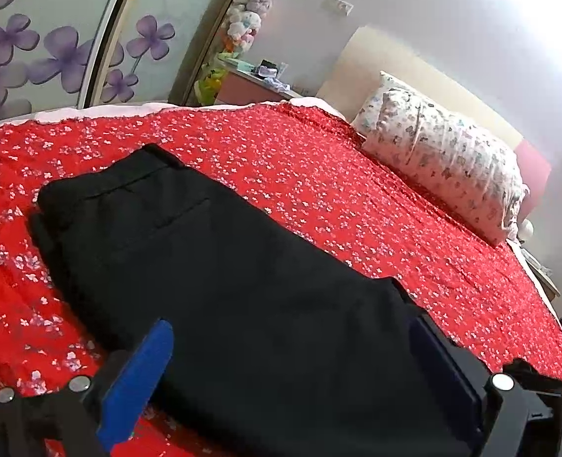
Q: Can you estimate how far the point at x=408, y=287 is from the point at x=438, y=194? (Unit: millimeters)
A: They're about 742 mm apart.
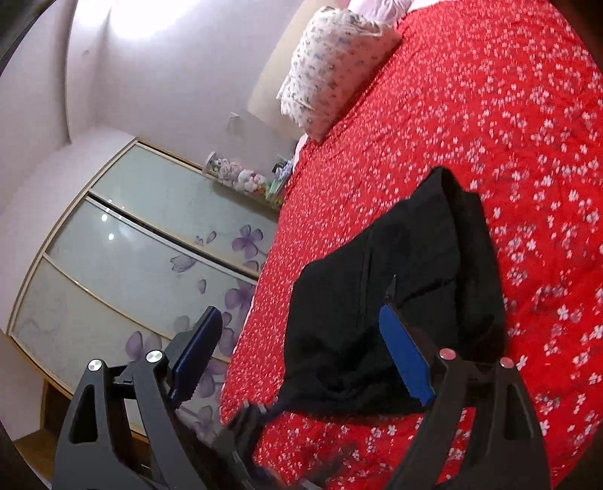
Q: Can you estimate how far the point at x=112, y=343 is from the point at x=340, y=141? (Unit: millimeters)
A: They're about 1958 mm apart.
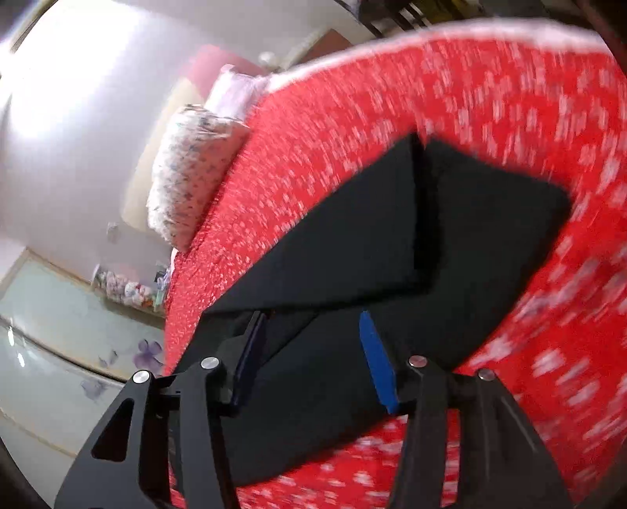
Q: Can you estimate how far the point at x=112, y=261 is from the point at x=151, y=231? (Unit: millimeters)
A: They're about 637 mm apart.
